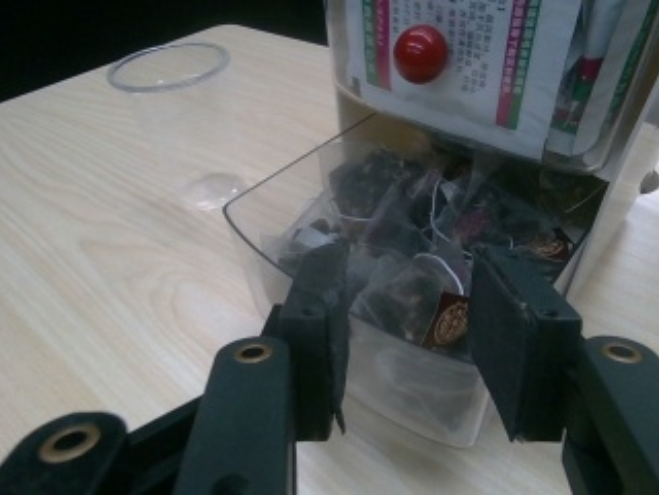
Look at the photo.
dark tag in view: Yes
